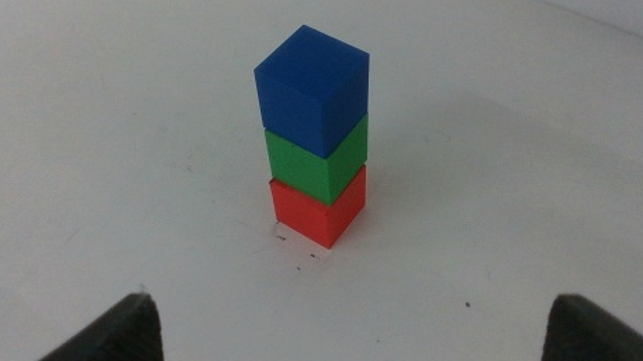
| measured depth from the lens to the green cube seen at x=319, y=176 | 407 millimetres |
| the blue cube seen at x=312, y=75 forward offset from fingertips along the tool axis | 260 millimetres |
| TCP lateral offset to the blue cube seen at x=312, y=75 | 11 millimetres to the left |
